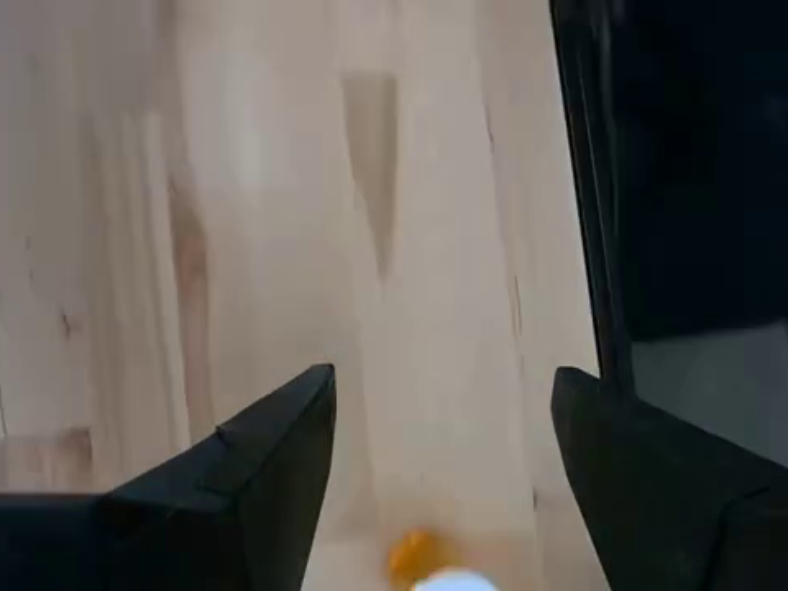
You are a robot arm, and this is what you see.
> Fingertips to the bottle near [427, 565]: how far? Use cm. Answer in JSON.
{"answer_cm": 20.9}
